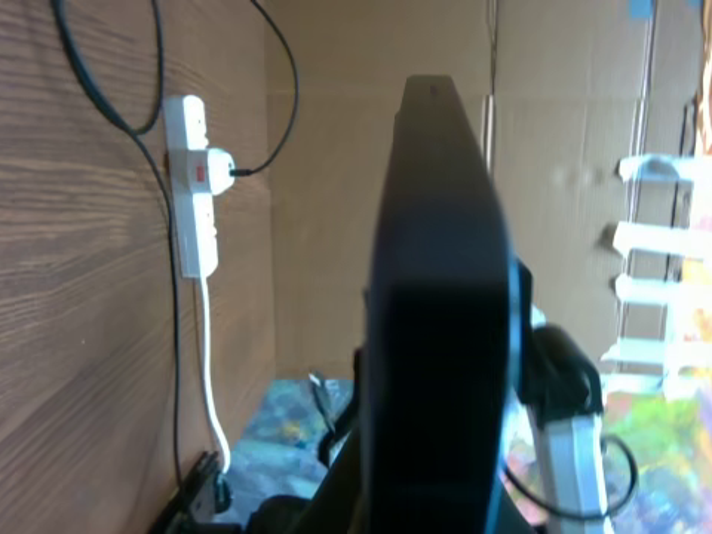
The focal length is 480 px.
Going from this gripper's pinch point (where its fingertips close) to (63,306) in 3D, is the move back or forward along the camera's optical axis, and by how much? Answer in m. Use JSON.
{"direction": "forward", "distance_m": 0.284}

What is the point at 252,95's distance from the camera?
855 mm

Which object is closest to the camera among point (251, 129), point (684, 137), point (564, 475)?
point (564, 475)

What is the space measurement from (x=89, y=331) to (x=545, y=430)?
39.8 centimetres

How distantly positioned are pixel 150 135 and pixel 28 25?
0.544 feet

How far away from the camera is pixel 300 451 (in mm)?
1100

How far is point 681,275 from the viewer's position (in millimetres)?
964

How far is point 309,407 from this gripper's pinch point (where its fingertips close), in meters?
1.027

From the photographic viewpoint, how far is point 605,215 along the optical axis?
0.950m

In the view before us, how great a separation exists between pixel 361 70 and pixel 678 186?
2.233 ft

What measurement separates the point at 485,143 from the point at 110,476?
81.1cm

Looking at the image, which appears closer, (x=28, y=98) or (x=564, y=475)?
(x=28, y=98)

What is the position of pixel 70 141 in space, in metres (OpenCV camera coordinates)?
(-0.216, -0.096, 0.383)

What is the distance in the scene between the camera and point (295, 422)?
1087 mm

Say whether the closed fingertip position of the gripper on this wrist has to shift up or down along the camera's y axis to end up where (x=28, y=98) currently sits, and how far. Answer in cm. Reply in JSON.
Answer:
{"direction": "up", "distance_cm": 14.8}

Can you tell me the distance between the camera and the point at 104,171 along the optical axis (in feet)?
1.407

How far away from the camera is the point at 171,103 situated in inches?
20.85

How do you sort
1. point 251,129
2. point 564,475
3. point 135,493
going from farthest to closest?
point 251,129, point 135,493, point 564,475

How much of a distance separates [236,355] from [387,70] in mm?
594

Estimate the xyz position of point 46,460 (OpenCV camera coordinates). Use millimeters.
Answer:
(-221, 139, 362)

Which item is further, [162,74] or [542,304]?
[542,304]

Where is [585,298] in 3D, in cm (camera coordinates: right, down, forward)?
(49.0, 6.8, 99.1)

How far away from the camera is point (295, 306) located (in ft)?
3.407

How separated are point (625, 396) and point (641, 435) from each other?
0.108m

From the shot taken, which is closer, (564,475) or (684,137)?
(564,475)

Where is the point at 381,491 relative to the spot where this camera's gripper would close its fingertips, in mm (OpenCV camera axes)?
(-4, -7, -37)

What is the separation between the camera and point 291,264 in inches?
40.25
